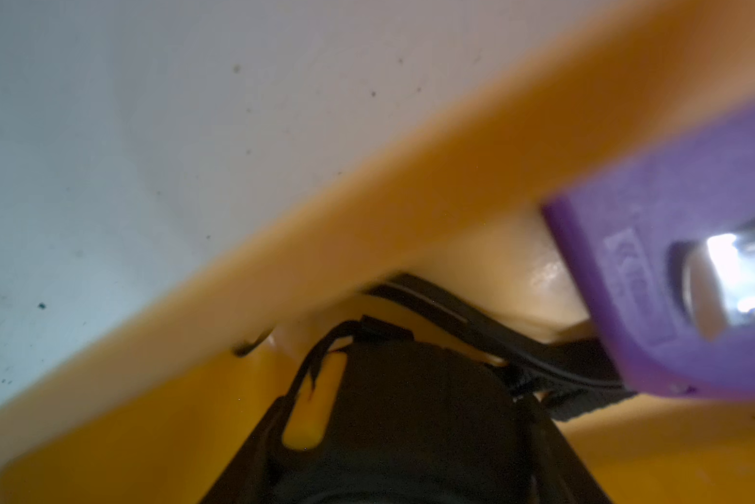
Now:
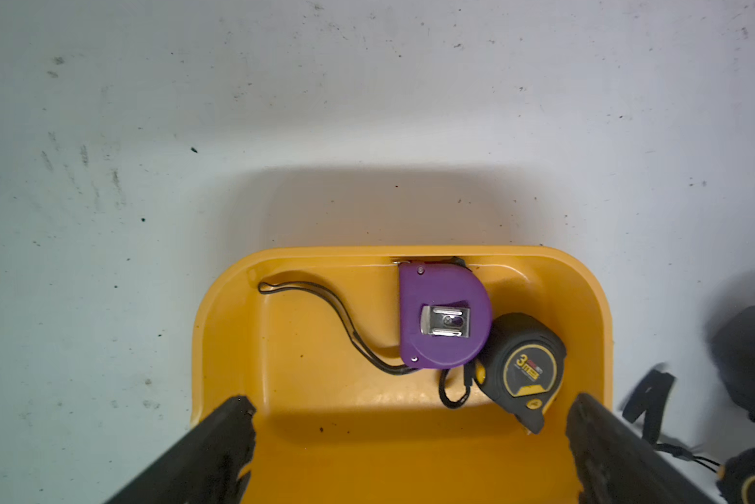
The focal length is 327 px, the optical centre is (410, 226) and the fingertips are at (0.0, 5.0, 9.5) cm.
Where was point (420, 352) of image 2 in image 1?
[701, 376]
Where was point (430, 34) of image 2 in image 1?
out of view
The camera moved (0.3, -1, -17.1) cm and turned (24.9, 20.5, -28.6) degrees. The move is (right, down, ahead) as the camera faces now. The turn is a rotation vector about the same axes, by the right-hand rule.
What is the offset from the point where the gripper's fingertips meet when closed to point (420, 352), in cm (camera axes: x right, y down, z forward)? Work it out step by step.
In image 1: (701, 376)
Lens distortion: small
Without the rotation = (701, 376) rotated by (-24.9, -20.5, 28.6) degrees = (460, 678)
Shift in y = 678 − 352 = 326 px
Pixels from centre = 678 − 226 = 452 px
Depth = (focal length × move down − pixels from centre × move ahead) ÷ shift = (327 × (-1) − 452 × (-17.1)) ÷ 326 = (-327 − (-7729.2)) ÷ 326 = 7402.2 ÷ 326 = 22.7 cm
Right of the camera ≈ 0.7 cm
Down from the camera ≈ 8.2 cm
Offset = (right, down, depth) − fingertips = (0.7, 8.2, 22.7) − (0.0, 5.0, 9.5) = (0.7, 3.2, 13.2) cm
Would the fingertips close on that exact spot? no
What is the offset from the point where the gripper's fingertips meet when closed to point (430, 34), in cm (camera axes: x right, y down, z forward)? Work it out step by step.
In image 1: out of view, so can't triangulate
Depth by eye ≈ 25.2 cm
Right of the camera ≈ 1.5 cm
Down from the camera ≈ -13.9 cm
Offset = (right, down, depth) − fingertips = (1.5, -13.9, 25.2) − (0.0, 5.0, 9.5) = (1.5, -18.9, 15.7) cm
Would the fingertips close on that exact spot? no
